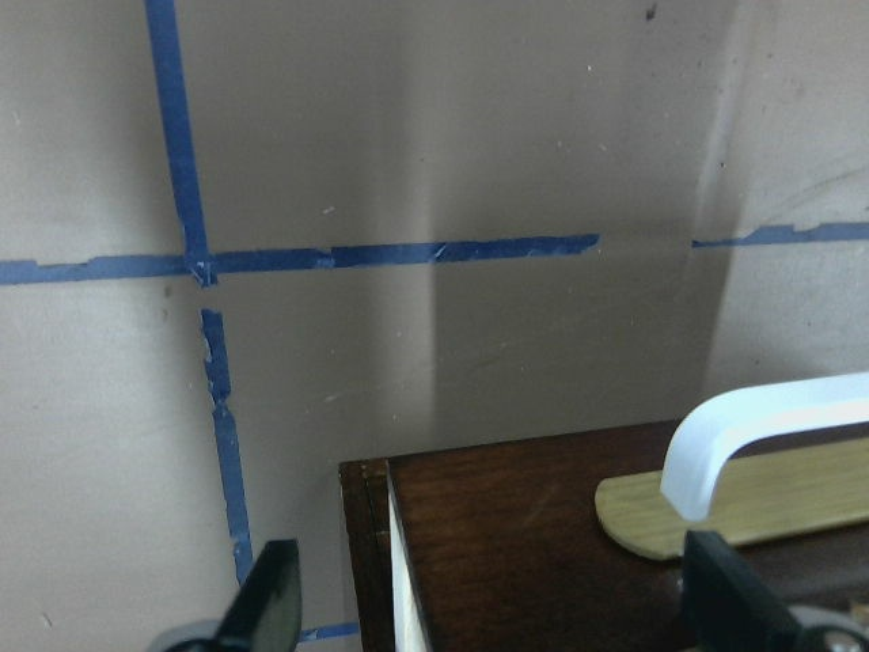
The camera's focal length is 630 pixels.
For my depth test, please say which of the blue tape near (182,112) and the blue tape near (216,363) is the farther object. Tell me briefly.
The blue tape near (216,363), it's more distant.
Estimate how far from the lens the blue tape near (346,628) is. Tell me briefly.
It's 38.0cm away.
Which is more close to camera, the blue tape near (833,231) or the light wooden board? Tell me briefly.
Looks like the light wooden board.
